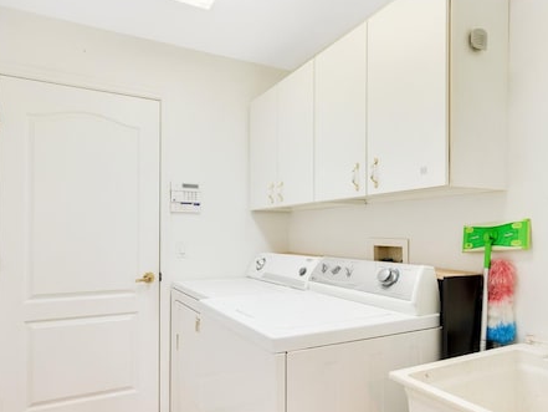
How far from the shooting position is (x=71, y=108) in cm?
212

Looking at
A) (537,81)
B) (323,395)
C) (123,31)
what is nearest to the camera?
(323,395)

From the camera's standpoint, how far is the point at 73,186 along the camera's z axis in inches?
82.6

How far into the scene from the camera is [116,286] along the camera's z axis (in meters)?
2.17

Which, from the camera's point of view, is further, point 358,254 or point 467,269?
point 358,254

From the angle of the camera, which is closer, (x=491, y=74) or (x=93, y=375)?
(x=491, y=74)

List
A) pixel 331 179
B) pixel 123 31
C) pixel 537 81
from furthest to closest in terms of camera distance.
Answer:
pixel 123 31, pixel 331 179, pixel 537 81

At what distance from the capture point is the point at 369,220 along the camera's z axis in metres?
2.09

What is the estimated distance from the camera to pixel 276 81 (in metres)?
2.85

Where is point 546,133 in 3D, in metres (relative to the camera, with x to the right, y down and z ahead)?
(0.95, -0.25, 1.38)

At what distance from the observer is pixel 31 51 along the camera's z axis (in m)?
2.05

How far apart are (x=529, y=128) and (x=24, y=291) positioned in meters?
2.48

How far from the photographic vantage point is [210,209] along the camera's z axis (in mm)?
2504

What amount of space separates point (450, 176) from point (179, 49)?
1927mm

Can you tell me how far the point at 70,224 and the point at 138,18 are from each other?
1238mm

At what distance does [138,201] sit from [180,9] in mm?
1109

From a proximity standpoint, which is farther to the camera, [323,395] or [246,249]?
[246,249]

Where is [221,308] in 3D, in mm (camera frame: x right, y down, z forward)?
(-215, 417, 1481)

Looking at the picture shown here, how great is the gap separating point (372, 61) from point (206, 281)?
152cm

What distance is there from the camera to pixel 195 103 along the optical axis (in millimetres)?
2515

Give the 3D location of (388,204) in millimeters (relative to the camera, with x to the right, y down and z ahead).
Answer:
(593, -1, 1982)

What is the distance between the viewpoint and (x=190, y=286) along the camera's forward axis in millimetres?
2061

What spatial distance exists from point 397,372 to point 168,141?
6.23ft
